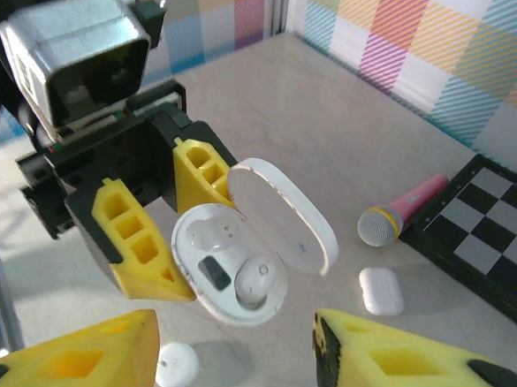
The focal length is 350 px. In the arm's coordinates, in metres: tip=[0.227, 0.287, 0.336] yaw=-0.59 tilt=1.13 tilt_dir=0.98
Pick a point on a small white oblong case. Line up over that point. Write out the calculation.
Small white oblong case: pixel (382, 290)
Going straight down, the gripper lands: below the image
Gap right in the image ≈ 0.180 m
Gap up in the image ≈ 0.137 m
Image right, in the arm's axes = (cos(yaw), sin(yaw)) = (cos(-0.59), sin(-0.59)) = (0.831, -0.556)
Image up, in the arm's axes = (-sin(yaw), cos(yaw)) = (0.556, 0.831)
Move = gap right × image right + gap up × image up = 0.180 × (0.831, -0.556) + 0.137 × (0.556, 0.831) = (0.226, 0.014) m
Goal = tip + move = (0.227, 0.287) + (0.226, 0.014) = (0.453, 0.301) m
Distance to move = √(0.226² + 0.014²) = 0.226 m
Already lined up (within 0.02 m)? 0.226 ≥ 0.02, so no
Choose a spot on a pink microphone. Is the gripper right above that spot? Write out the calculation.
Pink microphone: pixel (401, 208)
Going straight down, the gripper lands: below the image
Gap right in the image ≈ 0.227 m
Gap up in the image ≈ 0.243 m
Image right, in the arm's axes = (cos(yaw), sin(yaw)) = (cos(-0.59), sin(-0.59)) = (0.831, -0.556)
Image up, in the arm's axes = (-sin(yaw), cos(yaw)) = (0.556, 0.831)
Move = gap right × image right + gap up × image up = 0.227 × (0.831, -0.556) + 0.243 × (0.556, 0.831) = (0.324, 0.076) m
Goal = tip + move = (0.227, 0.287) + (0.324, 0.076) = (0.551, 0.363) m
Distance to move = √(0.324² + 0.076²) = 0.333 m
Lined up (within 0.02 m)? 0.333 ≥ 0.02, so no
